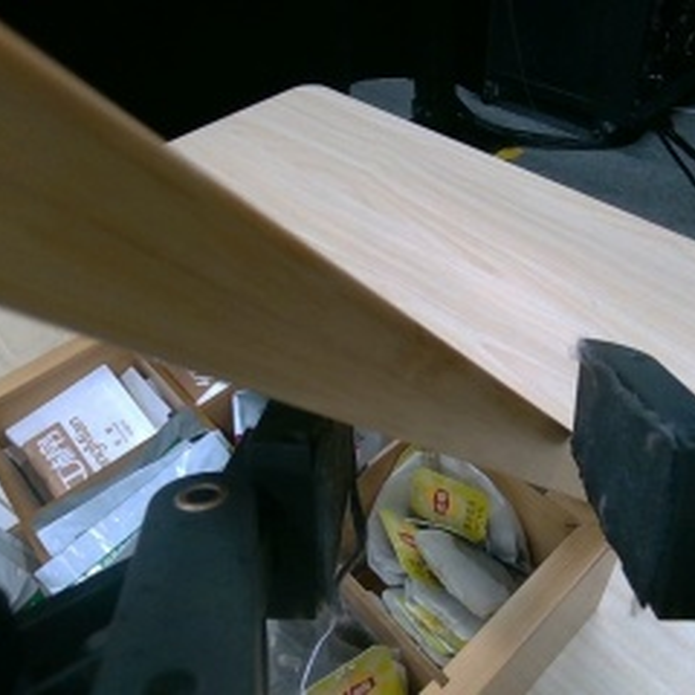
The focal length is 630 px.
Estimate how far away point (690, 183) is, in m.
1.582
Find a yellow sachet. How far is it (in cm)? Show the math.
Pixel: (447, 499)
Endpoints: (413, 489), (488, 520)
Size in the image = √((488 − 413)² + (520 − 489)²) = 81 px
Real size ≈ 3.1 cm
Distance from the camera = focal length × real size / size in the image = 630 × 3.1 / 81 = 24.1 cm
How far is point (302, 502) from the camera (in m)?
0.071
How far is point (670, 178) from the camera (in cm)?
160.0
